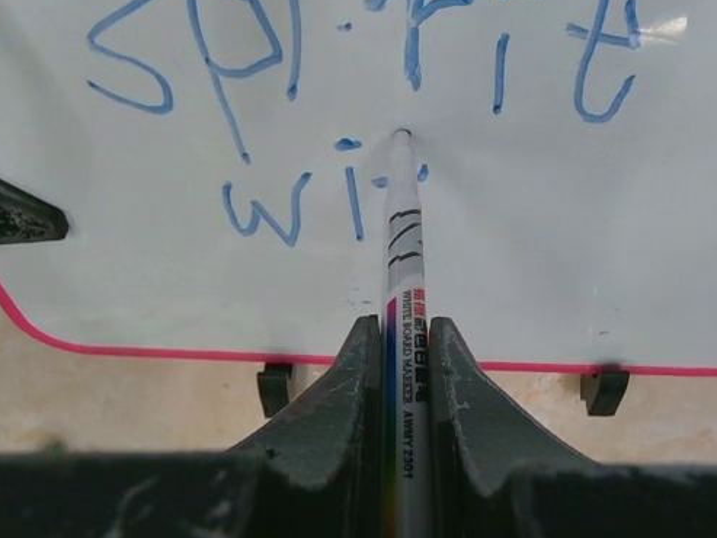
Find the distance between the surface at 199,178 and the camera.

211 millimetres

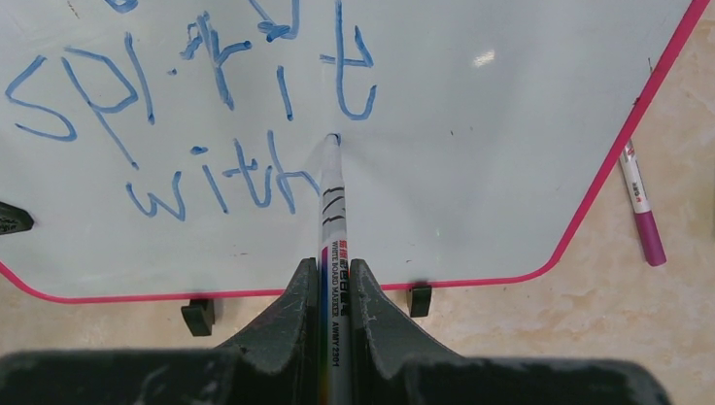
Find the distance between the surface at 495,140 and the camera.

191 millimetres

